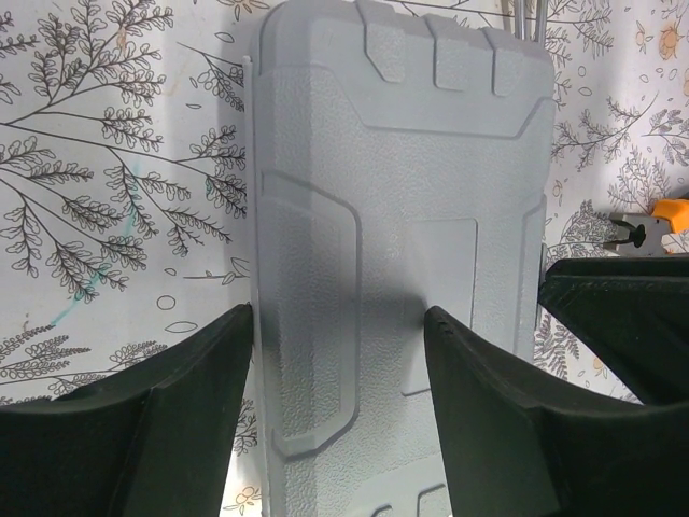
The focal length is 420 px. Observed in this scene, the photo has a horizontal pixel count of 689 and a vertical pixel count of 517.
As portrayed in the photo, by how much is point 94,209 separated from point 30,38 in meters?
0.05

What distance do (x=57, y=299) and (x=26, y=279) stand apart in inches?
0.43

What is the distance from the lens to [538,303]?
7.00 inches

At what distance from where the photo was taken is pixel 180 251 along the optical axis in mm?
154

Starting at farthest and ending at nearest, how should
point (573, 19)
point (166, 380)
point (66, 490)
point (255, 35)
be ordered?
point (573, 19) → point (255, 35) → point (166, 380) → point (66, 490)

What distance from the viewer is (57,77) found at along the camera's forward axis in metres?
0.13

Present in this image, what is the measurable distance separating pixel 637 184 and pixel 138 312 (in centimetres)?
30.0

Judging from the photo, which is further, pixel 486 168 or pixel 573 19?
pixel 573 19

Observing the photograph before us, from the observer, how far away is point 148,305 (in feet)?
0.50

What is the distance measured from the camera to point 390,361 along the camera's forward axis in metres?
0.14

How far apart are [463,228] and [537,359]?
148mm

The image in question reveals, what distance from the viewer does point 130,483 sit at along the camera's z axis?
0.216 feet

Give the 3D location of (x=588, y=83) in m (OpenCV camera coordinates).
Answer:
(0.137, -0.103, 0.235)

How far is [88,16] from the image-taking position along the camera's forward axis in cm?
13.0

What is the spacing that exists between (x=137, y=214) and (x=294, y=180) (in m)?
0.06

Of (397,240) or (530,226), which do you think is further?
(530,226)

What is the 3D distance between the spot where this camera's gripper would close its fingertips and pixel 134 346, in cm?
7.5

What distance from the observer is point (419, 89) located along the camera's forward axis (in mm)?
131

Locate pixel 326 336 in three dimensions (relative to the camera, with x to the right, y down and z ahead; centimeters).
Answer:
(-0.6, 2.3, 13.3)

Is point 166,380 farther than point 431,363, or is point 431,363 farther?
point 431,363

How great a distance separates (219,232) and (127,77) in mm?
60

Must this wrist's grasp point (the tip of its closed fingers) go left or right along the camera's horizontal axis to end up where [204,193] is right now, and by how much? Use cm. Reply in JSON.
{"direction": "left", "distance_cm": 4.9}

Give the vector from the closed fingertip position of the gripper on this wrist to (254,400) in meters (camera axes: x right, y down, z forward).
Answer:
(-0.035, 0.039, 0.027)

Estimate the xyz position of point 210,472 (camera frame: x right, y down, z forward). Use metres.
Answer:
(-0.034, 0.052, 0.104)

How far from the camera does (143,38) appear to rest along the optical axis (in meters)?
0.14

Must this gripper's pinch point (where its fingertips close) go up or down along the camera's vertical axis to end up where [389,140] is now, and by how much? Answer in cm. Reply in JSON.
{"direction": "up", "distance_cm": 5.7}

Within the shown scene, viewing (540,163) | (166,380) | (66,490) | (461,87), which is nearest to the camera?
(66,490)
